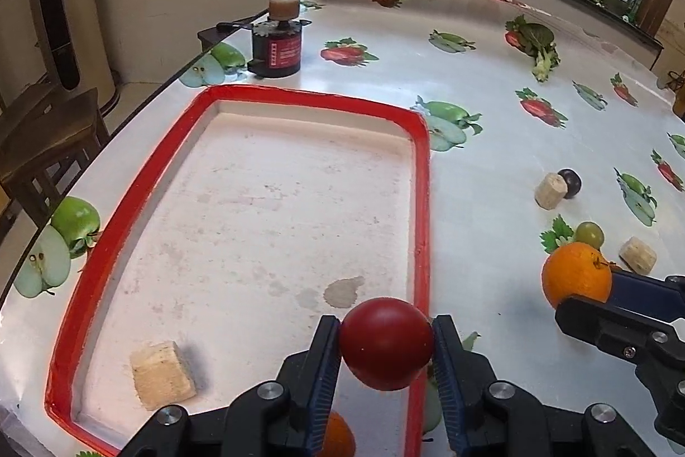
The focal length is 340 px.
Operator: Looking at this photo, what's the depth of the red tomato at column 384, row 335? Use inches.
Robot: 4.2 in
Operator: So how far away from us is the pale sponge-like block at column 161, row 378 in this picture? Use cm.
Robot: 13.3 cm
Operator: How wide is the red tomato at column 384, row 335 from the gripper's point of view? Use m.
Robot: 0.031 m
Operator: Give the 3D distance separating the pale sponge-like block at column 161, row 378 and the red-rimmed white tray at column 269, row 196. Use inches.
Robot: 5.9 in
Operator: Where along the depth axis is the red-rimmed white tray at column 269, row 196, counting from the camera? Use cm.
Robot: 24.2 cm
